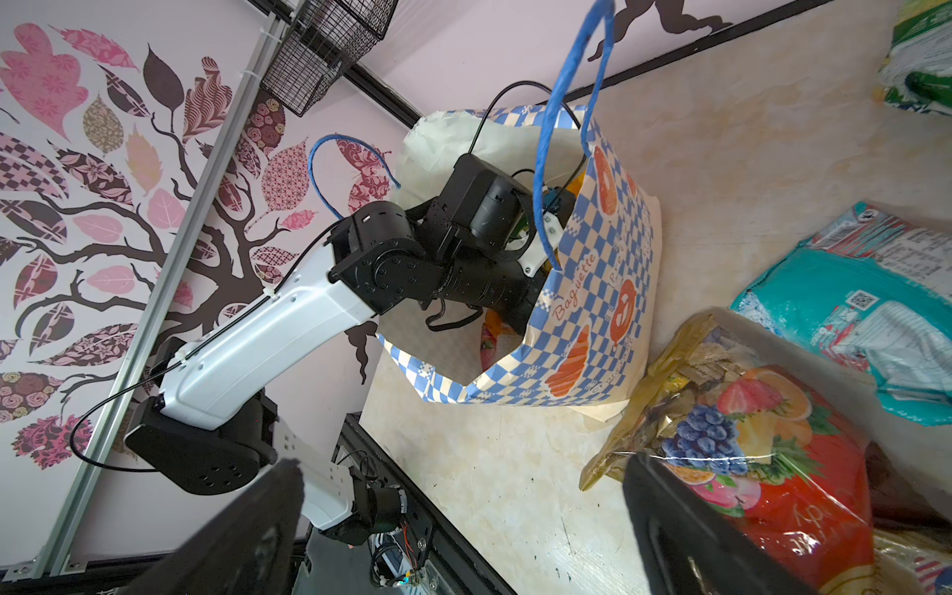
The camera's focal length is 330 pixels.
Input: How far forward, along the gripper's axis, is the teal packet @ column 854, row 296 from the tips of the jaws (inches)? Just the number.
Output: 6.5
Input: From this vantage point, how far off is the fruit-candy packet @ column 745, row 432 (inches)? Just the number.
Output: 9.7
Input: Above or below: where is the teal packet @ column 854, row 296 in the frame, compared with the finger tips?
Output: above
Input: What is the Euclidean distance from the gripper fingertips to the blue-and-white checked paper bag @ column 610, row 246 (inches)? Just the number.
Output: 8.9
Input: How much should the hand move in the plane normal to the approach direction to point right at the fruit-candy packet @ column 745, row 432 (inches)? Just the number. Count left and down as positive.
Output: (-8.2, 4.4)
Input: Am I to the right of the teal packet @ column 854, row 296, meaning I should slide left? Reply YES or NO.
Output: NO
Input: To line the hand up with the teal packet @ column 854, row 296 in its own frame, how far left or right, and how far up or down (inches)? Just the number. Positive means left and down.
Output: (-11.7, 1.3)
